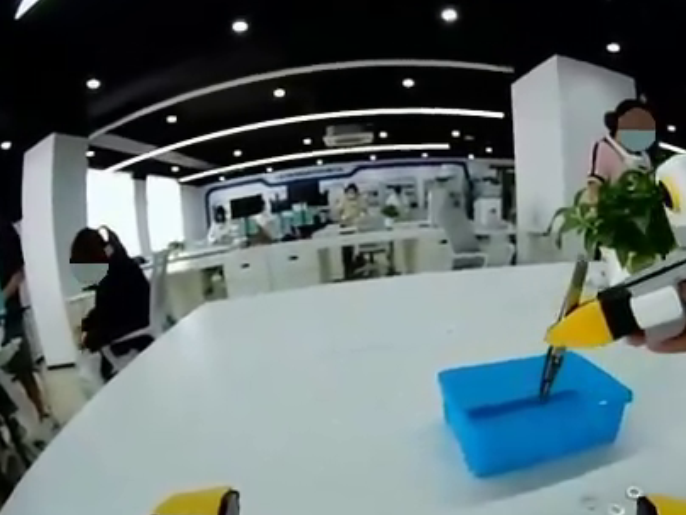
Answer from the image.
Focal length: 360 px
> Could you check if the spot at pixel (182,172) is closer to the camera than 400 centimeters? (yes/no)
no
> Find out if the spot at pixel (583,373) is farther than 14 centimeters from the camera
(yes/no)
yes
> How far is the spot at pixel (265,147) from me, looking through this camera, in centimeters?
582.5 centimeters or so.
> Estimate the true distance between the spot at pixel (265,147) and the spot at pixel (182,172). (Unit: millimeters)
About 1616 millimeters apart.
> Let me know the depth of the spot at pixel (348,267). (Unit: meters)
Roughly 5.364 meters from the viewpoint.
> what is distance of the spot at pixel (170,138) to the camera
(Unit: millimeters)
Roughly 4764 millimeters.
